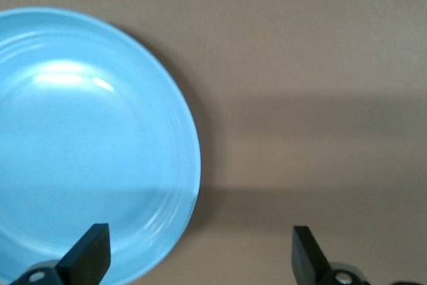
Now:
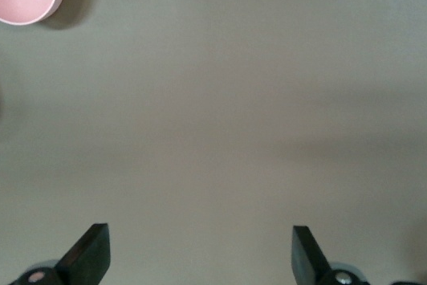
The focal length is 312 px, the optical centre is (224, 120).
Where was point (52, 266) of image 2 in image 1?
on the gripper
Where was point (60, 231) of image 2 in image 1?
out of view
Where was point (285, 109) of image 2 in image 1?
hidden
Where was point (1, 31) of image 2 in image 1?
out of view
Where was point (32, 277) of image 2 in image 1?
on the gripper
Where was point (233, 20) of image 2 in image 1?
[203, 80]
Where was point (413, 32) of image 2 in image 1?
out of view
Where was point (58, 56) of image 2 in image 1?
out of view
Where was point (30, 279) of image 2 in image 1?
on the gripper
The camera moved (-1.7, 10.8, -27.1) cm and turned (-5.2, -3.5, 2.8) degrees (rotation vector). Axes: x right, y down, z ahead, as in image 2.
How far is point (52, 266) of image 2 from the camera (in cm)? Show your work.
In image 1: it moves with the camera, so can't triangulate
Estimated depth ≈ 11.3 cm
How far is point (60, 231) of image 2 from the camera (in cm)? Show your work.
In image 1: out of view, so can't triangulate
Estimated depth ≈ 60.1 cm
